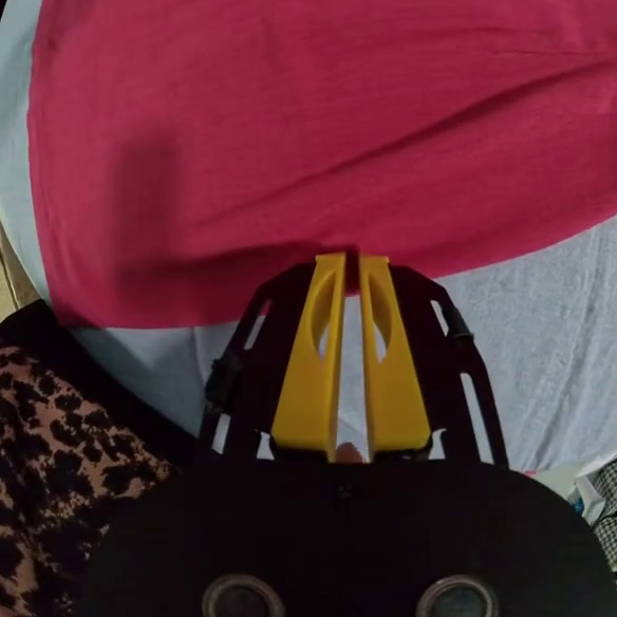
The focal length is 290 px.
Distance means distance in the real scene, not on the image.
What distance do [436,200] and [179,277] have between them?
264 millimetres

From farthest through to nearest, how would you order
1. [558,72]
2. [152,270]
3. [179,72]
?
[152,270] > [179,72] > [558,72]

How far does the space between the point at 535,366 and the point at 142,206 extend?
0.458 meters

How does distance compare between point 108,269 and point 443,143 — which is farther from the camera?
point 108,269

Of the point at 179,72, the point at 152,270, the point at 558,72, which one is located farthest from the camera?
the point at 152,270

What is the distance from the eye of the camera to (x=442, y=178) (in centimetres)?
20.3

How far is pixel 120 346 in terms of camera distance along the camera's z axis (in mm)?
378

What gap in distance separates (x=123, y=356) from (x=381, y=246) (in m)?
0.387

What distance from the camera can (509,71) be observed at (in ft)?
0.491

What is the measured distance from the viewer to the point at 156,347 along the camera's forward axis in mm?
358

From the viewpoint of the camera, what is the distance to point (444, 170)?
0.654ft

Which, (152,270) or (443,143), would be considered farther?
(152,270)

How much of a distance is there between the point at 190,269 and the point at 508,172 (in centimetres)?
31.3

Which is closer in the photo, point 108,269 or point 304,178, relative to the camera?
point 304,178

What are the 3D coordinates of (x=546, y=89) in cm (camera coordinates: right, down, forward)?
(19.3, -17.9, 14.3)

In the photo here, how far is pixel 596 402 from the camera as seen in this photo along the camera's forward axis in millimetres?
257

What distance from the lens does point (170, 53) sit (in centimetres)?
20.0

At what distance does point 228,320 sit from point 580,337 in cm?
38.5

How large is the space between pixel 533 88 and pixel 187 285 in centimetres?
37.8

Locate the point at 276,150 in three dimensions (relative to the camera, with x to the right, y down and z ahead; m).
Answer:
(-0.031, -0.132, 0.225)

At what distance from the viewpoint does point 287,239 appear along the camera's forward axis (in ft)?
0.833

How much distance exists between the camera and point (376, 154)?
0.210 m

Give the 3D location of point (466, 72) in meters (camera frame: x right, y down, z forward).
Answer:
(0.122, -0.188, 0.162)
